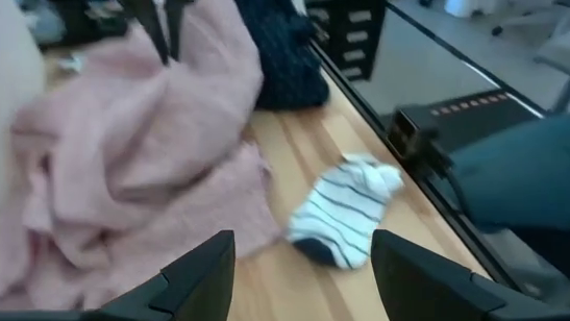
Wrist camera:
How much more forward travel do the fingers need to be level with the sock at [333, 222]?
0.179 m.

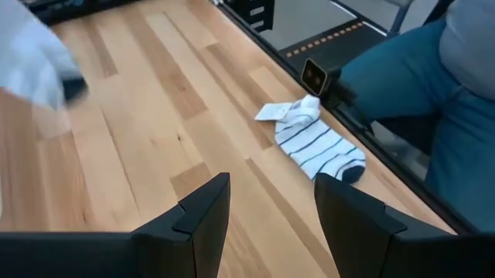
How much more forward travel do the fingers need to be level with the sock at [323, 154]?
0.176 m.

